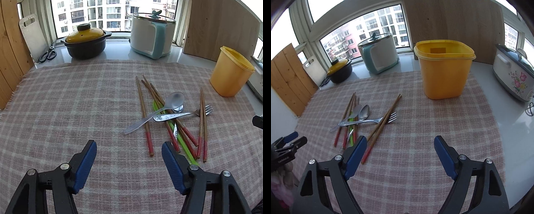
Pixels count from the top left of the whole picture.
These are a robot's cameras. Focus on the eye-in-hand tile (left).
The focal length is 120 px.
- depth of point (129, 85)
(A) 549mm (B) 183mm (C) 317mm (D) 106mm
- (C) 317mm
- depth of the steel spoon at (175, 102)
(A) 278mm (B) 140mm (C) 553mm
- (A) 278mm
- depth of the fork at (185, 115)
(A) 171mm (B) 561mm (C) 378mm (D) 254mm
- (D) 254mm
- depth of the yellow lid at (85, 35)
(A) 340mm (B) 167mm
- (A) 340mm
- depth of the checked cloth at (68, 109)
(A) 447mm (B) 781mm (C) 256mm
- (C) 256mm
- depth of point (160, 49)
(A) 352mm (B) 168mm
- (A) 352mm
